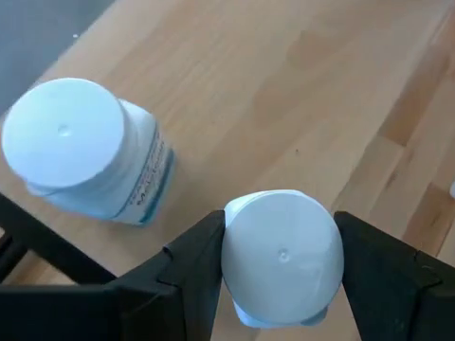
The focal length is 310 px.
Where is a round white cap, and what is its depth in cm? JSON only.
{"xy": [63, 127], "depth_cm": 10.1}
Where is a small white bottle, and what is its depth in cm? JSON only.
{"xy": [87, 152], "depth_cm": 10.0}
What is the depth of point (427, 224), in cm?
34.7
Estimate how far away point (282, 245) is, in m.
0.092
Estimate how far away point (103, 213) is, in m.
0.123
